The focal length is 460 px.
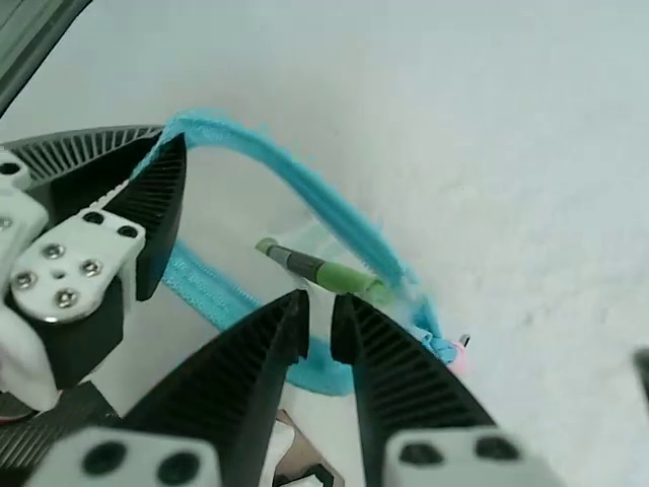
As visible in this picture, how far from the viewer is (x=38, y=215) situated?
12.6cm

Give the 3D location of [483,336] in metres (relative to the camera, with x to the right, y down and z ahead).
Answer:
(0.102, 0.063, 0.313)

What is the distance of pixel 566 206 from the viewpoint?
1.052 ft

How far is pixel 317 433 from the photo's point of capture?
0.33 m

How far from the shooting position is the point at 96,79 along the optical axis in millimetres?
472

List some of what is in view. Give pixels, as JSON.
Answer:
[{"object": "green pen", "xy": [322, 268]}]

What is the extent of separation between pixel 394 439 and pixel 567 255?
0.910ft

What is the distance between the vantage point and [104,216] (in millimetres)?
140

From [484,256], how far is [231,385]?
266mm

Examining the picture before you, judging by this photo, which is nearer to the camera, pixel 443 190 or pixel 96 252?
pixel 96 252

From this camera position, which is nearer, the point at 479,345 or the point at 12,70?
the point at 479,345

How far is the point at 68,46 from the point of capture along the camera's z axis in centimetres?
49.7

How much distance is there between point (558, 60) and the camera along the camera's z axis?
35.0cm

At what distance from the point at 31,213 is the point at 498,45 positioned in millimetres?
355

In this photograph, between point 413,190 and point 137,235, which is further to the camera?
point 413,190

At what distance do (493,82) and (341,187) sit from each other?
14.4 cm

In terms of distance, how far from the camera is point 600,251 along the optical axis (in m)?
0.31

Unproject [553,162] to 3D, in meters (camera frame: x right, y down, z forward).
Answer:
(0.158, -0.058, 0.331)
